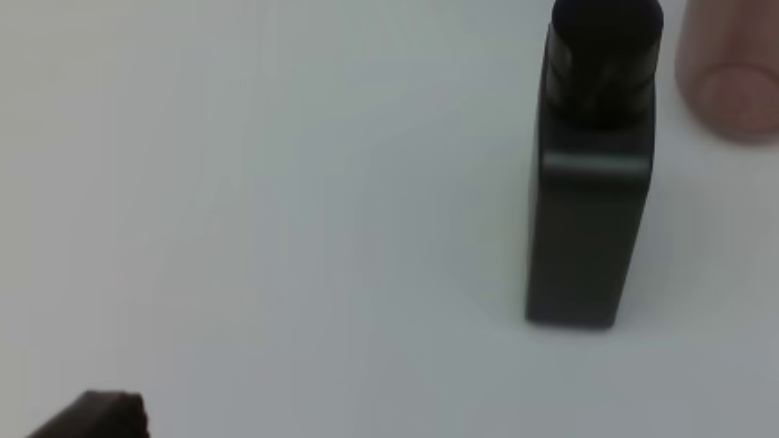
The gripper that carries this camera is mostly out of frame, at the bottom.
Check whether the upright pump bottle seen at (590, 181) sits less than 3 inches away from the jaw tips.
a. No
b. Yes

a. No

